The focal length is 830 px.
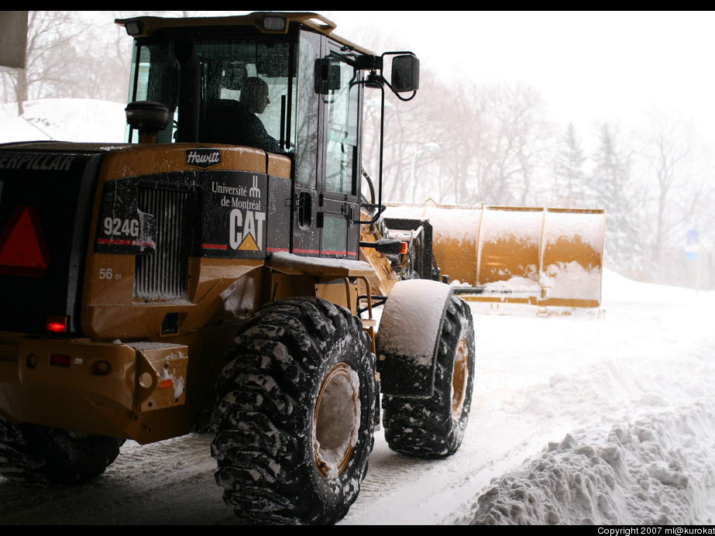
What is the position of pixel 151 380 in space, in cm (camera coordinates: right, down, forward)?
(-96, 53, 386)

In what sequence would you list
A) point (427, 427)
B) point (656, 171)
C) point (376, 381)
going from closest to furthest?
point (376, 381) < point (427, 427) < point (656, 171)

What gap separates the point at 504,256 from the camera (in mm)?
15976

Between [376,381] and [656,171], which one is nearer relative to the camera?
[376,381]

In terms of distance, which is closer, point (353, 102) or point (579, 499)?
point (579, 499)

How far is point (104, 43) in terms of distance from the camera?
34.7 metres

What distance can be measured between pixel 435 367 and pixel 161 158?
2.68m

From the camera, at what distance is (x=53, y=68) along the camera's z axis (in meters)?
34.5

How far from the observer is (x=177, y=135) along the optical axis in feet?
16.3

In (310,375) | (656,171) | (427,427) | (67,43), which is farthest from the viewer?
(656,171)

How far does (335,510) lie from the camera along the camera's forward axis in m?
4.50

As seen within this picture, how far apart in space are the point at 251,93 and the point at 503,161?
46644mm

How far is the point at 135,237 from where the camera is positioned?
405 centimetres

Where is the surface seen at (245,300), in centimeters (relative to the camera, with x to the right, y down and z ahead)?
(-64, 19, 474)

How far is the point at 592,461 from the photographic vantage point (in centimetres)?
533

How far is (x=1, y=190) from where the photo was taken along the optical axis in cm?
414

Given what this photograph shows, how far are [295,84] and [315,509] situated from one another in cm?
246

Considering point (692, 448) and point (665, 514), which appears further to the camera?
point (692, 448)

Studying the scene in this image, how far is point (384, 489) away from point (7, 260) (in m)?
2.83

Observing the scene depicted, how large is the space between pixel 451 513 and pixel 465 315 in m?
2.01

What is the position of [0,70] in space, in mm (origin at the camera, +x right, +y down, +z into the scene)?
(-3633, -2014, 8419)

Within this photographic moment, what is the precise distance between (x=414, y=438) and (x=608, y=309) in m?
14.6

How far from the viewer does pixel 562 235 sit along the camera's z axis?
15848 millimetres
